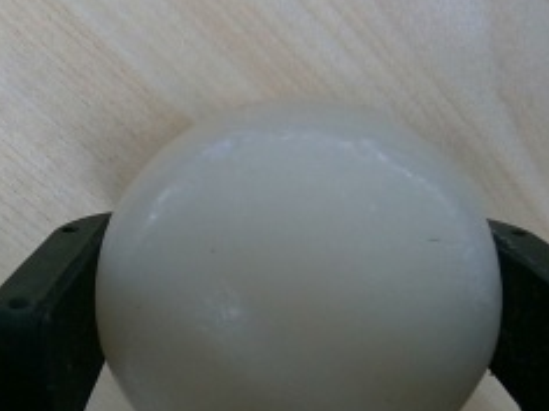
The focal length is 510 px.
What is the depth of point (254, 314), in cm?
7.5
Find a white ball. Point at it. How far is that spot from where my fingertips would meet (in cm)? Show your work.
Where the fingertips would meet: at (281, 245), depth ≈ 11.2 cm
White ball: at (301, 291), depth ≈ 7.4 cm
Forward = object depth - fingertip depth = 7.4 - 11.2 = -3.8 cm
Right of the fingertips ≈ 0.0 cm
Down from the fingertips ≈ 0.5 cm
Straight-line distance = √(forward² + right² + down²) = √((-3.8)² + 0.0² + 0.5²) = 3.8 cm
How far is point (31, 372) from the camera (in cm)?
6.7
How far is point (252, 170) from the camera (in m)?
0.07
